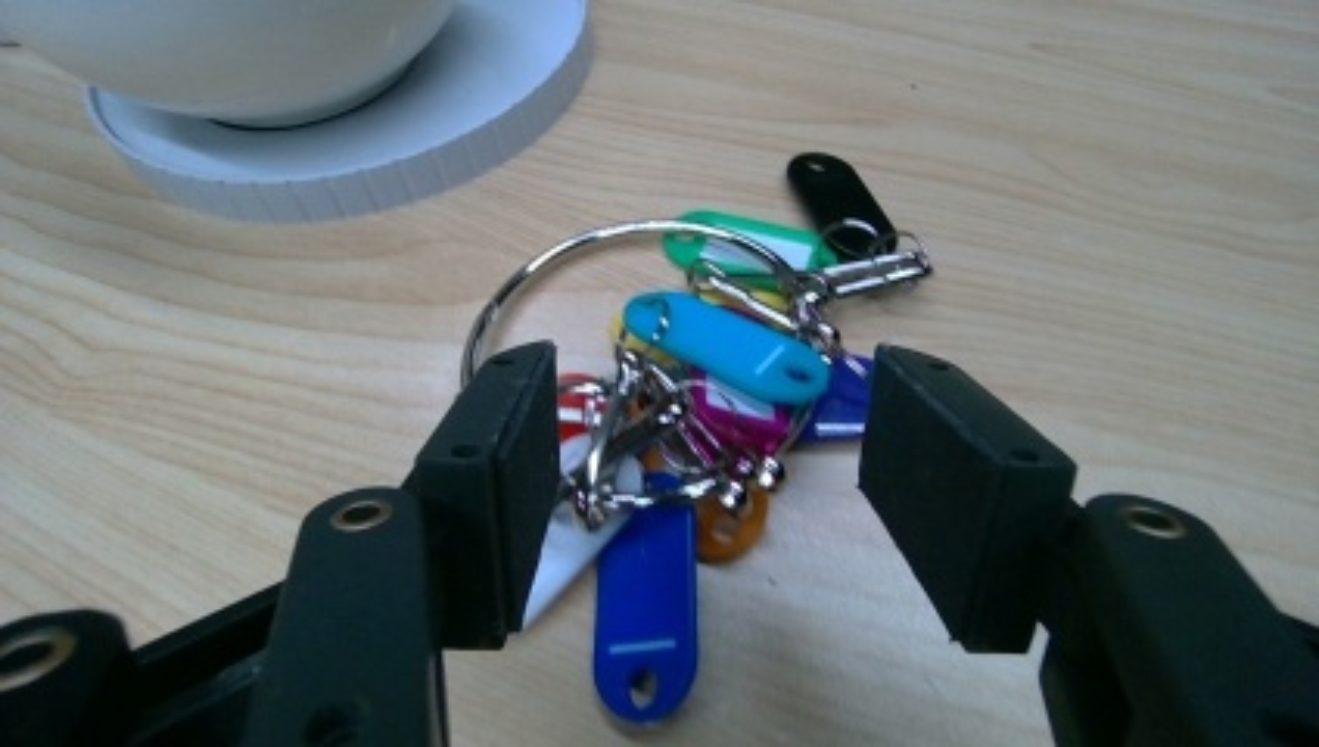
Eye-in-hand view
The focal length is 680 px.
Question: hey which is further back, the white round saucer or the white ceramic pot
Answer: The white round saucer.

